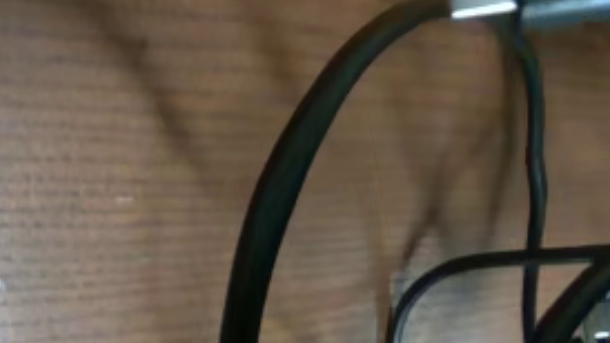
3D distance between point 424,234 and point 499,259 = 39 millimeters
d(point 586,110, point 50,237) = 189 millimeters
point 546,59 distance to camera = 237 millimeters
point 586,110 depth (from camera) = 261 millimeters
point 47,30 ↔ point 1,185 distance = 34 millimeters
camera range to point 1,185 = 145 millimeters
point 47,30 camera distance = 140 millimeters
